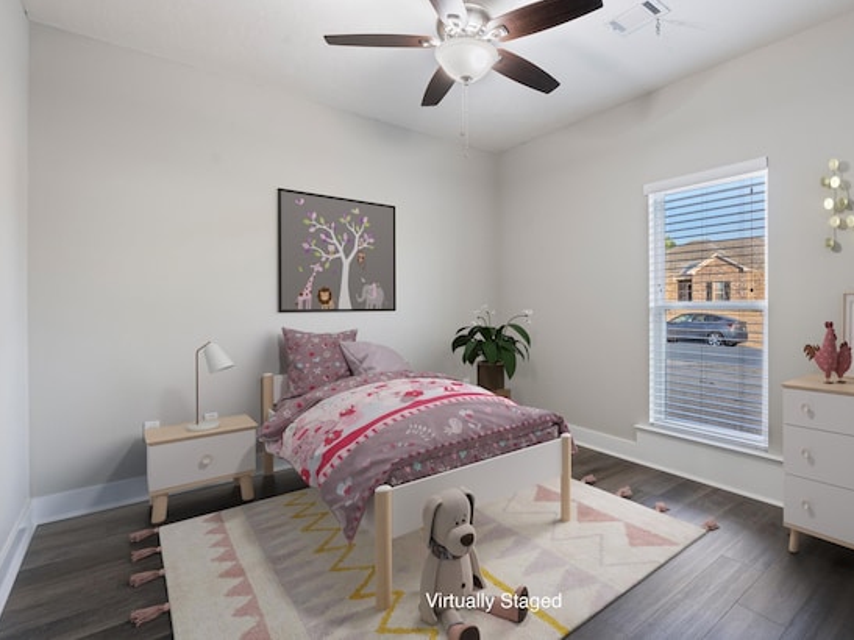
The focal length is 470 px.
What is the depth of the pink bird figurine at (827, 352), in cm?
227.3
